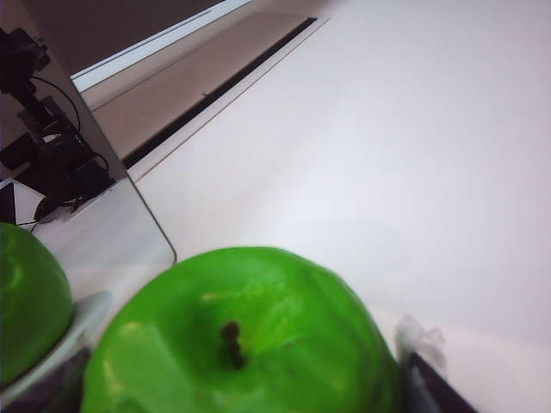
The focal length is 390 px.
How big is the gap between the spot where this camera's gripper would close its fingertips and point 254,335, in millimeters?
7

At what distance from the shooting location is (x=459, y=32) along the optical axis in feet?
1.478

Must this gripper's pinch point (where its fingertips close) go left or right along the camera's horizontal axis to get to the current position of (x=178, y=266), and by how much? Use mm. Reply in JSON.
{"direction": "left", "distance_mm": 21}

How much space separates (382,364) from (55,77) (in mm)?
382

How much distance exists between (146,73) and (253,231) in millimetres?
278

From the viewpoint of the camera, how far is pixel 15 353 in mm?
140

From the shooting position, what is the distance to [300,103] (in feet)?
1.108

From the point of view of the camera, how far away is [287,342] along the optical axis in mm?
92

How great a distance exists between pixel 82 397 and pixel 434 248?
0.168 m

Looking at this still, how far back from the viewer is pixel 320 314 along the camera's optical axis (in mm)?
96

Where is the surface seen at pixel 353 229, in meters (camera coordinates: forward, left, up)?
(0.215, -0.039, -0.012)

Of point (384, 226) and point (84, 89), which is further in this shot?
point (84, 89)

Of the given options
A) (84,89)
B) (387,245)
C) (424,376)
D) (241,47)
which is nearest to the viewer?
(424,376)

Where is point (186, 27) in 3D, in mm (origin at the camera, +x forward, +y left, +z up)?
(499, 123, 228)

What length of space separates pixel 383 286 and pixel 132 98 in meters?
0.296

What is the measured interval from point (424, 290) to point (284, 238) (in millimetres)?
75

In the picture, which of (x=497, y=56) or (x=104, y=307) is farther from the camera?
(x=497, y=56)

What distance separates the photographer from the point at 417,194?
0.235 meters

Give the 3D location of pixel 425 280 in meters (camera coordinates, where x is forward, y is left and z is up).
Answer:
(0.185, -0.067, -0.035)

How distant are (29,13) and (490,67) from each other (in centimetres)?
40.5

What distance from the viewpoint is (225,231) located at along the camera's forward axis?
22.0cm

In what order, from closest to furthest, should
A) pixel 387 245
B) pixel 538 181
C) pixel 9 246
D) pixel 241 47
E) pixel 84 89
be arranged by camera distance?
1. pixel 9 246
2. pixel 387 245
3. pixel 538 181
4. pixel 84 89
5. pixel 241 47

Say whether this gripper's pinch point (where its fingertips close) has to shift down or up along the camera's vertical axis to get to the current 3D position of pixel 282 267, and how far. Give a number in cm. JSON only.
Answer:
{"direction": "up", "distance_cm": 2.1}

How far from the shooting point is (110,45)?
1.314 feet

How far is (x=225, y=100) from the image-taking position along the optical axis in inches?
13.86

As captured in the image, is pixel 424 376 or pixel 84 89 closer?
pixel 424 376

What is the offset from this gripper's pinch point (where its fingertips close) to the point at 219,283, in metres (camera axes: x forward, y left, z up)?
(0.011, 0.008, 0.017)
